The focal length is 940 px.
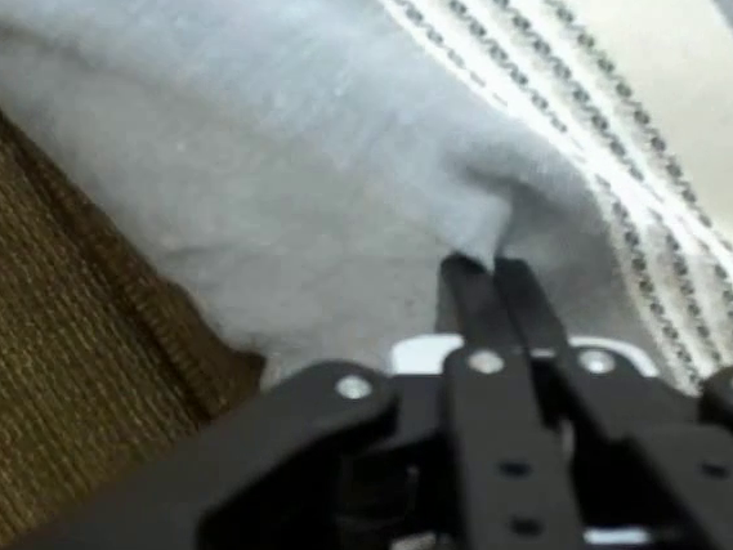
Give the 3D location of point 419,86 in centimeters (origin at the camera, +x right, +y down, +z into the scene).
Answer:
(0.8, -3.1, 15.2)

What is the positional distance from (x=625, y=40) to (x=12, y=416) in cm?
21.2

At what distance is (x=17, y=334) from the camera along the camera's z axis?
28.7 cm

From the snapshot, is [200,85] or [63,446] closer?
[200,85]

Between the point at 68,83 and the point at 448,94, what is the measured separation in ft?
0.227

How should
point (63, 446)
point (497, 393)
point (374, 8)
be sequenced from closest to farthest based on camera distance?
1. point (497, 393)
2. point (374, 8)
3. point (63, 446)

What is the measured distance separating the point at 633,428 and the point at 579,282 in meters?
0.055

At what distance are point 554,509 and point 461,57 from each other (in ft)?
0.275

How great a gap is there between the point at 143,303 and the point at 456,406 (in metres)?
0.212

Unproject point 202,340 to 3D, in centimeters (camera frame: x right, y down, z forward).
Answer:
(-5.6, 2.2, 31.8)

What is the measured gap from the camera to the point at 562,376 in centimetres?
12.9

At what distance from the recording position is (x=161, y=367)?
309 millimetres

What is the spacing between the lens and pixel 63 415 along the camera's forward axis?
0.290m

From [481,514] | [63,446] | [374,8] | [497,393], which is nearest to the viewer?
[481,514]

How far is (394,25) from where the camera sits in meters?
0.153

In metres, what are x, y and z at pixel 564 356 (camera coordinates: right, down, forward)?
(0.027, 0.011, 0.133)

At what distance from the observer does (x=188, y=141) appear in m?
0.162

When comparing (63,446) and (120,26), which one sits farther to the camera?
(63,446)

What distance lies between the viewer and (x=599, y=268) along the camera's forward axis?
0.161m

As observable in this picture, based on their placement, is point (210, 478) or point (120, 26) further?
point (120, 26)

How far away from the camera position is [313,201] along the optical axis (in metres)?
0.159

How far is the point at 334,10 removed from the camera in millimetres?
152

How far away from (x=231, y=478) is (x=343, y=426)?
0.017 meters
